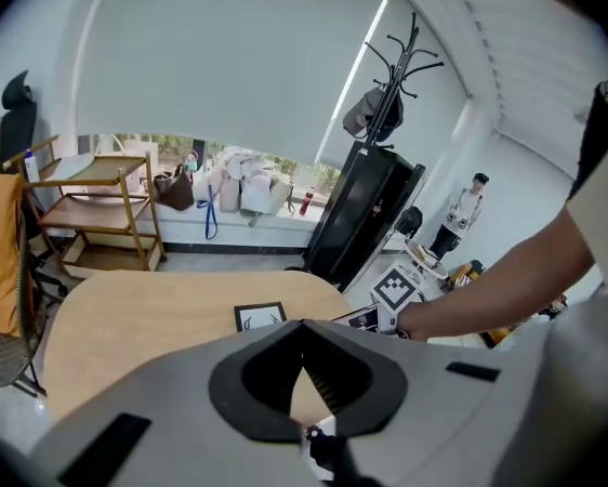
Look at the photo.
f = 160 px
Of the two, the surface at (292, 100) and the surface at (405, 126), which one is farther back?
The surface at (405, 126) is farther.

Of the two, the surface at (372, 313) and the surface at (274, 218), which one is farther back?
The surface at (274, 218) is farther.

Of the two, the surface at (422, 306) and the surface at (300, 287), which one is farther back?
The surface at (300, 287) is farther.

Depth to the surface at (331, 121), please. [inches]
About 38.7 in from the camera.

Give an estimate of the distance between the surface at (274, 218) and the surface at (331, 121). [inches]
Straight line: 31.9 in.

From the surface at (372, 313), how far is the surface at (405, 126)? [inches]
They're about 65.4 in apart.

